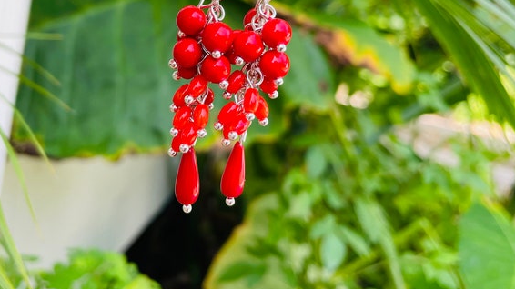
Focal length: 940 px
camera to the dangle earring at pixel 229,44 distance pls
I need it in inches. Roughly 7.5 in.
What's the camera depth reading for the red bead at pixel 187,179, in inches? Roughly 7.6 in.
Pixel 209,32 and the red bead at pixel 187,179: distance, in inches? Roughly 1.2 in.
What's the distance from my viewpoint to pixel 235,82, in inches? Roughly 7.7 in.
